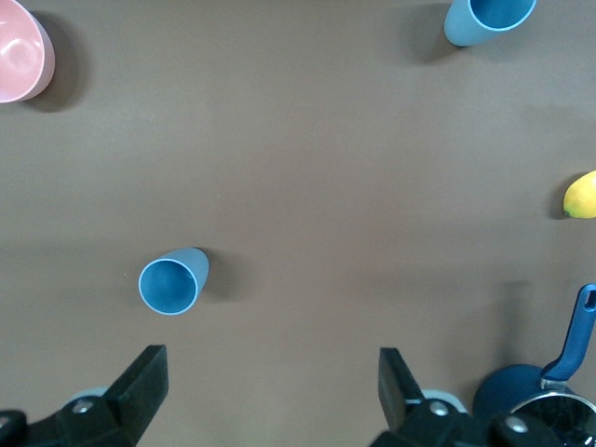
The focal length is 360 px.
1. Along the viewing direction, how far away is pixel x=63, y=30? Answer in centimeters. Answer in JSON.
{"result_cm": 50.5}
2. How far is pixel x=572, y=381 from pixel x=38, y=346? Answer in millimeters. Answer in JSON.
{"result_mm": 889}
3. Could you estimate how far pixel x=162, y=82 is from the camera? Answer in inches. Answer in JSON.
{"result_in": 20.3}
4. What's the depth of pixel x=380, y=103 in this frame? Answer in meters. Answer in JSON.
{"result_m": 0.518}
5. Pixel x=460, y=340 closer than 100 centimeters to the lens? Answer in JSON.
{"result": true}
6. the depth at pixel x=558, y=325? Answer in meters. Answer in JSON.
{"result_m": 0.579}
